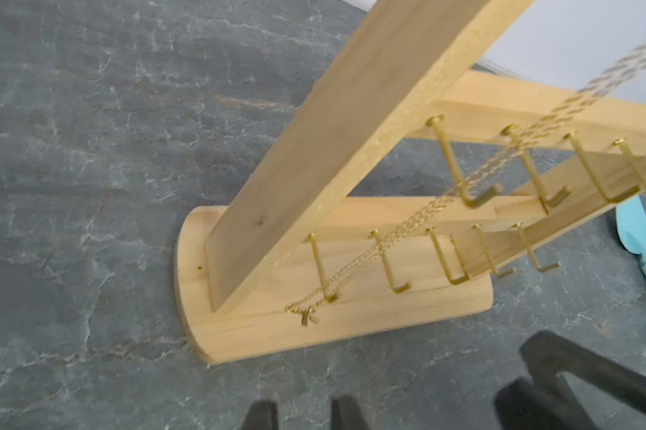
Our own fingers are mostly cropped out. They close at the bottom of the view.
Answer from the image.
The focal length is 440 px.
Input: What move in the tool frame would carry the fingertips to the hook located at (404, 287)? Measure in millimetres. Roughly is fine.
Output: Go 78 millimetres to the right, 120 millimetres down and 183 millimetres forward.
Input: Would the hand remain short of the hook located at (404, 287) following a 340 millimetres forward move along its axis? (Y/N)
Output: N
